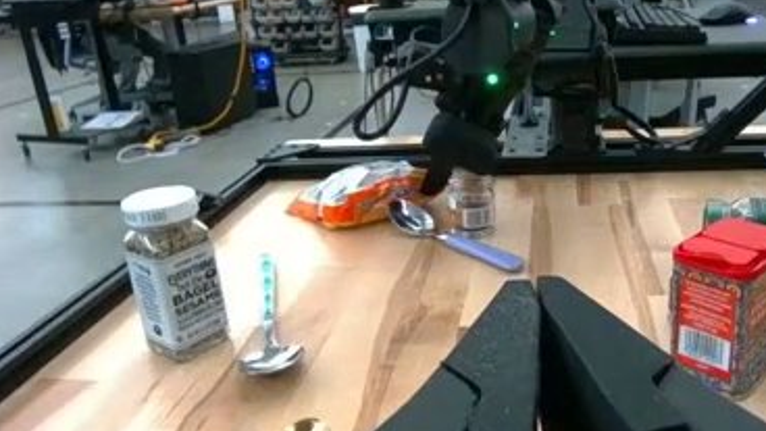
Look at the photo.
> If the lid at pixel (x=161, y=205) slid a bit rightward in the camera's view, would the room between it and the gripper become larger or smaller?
smaller
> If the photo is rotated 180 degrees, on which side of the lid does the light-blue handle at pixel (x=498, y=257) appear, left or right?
left
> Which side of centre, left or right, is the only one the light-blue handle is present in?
right
